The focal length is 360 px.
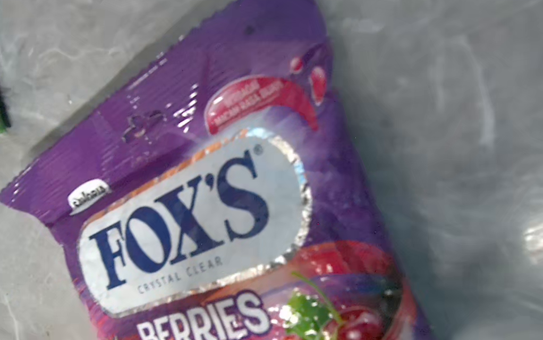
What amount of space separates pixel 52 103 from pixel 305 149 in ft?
0.357

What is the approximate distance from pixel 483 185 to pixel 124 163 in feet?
0.356

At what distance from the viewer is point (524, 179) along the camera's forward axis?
0.090m

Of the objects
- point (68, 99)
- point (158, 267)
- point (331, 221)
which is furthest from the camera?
point (68, 99)

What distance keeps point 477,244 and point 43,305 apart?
0.635 ft

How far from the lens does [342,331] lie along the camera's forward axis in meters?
0.089

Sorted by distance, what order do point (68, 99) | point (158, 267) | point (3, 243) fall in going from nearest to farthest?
point (158, 267)
point (68, 99)
point (3, 243)

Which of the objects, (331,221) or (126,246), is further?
(126,246)

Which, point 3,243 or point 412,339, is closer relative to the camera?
point 412,339

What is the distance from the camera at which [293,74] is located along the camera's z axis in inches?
3.54

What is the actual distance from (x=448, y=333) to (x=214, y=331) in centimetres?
7.2

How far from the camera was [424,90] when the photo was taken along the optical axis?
0.305 ft

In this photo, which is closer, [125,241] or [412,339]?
[412,339]

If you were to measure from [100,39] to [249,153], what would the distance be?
0.238ft

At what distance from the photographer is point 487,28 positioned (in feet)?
0.282

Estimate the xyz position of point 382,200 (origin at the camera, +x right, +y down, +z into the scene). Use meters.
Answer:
(0.033, 0.009, 0.103)

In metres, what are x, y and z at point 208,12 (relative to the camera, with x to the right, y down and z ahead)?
(-0.019, -0.044, 0.111)

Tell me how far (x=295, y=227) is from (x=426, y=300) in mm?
50

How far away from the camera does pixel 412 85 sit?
0.307 ft

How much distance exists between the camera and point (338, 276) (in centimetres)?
8.9

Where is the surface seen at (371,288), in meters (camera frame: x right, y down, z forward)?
(0.026, 0.028, 0.089)

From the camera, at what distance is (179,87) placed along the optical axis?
10.5cm

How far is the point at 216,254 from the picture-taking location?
10.1cm
